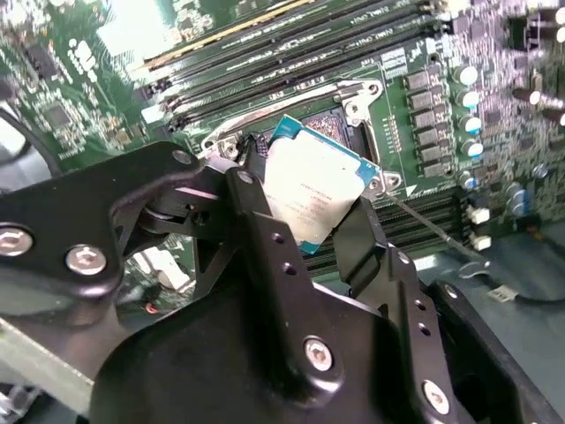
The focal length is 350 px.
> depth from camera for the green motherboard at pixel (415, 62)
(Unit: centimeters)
17.5 centimetres
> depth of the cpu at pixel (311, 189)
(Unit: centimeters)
15.3 centimetres
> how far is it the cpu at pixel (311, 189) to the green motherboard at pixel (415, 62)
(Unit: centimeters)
8.8 centimetres
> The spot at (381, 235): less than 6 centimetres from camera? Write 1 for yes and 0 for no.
0
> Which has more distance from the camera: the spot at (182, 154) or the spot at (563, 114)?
The spot at (563, 114)
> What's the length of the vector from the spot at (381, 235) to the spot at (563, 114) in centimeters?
12.6 centimetres
